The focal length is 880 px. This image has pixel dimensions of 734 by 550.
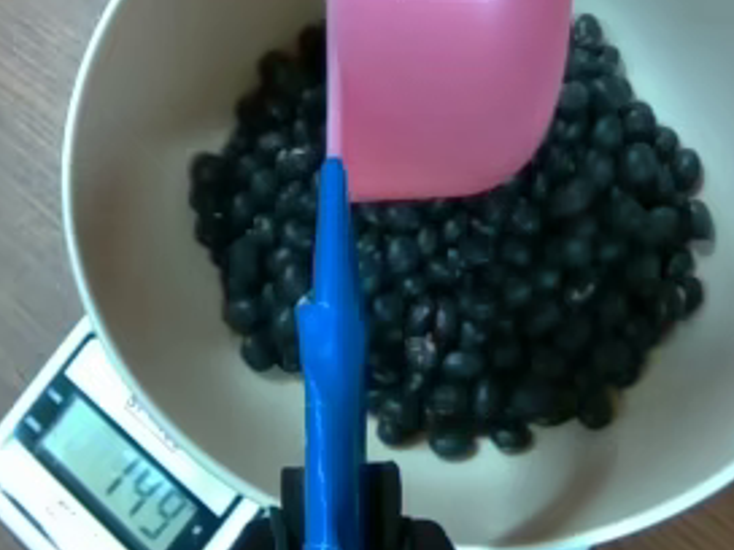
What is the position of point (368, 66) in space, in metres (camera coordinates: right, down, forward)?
(0.000, -0.029, 0.120)

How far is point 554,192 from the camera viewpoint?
0.22m

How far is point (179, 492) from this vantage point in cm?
24.8

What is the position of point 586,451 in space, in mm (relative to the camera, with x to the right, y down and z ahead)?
(51, 41, 206)

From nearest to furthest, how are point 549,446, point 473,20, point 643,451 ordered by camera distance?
1. point 473,20
2. point 643,451
3. point 549,446

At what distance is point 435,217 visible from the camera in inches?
8.67

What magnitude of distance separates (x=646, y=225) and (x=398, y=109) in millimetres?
113

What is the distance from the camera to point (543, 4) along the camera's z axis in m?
0.12

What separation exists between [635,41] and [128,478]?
18.6 centimetres

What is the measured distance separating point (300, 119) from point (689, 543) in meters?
0.16

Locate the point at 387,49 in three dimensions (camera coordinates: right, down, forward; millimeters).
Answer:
(3, -31, 119)

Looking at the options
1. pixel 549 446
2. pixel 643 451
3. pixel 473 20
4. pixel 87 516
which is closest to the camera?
pixel 473 20

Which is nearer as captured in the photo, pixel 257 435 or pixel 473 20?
pixel 473 20

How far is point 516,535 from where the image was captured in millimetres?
163

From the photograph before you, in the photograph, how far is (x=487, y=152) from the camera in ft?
0.43

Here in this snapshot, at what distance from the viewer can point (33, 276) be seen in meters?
0.29

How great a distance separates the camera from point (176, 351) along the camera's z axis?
195mm

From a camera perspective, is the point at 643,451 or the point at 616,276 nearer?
the point at 643,451

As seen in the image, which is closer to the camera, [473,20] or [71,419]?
[473,20]

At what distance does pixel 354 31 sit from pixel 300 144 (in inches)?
4.32

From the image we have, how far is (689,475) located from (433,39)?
0.10 meters

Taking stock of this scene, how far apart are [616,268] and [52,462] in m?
0.17

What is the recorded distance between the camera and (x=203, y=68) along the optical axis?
0.734 ft
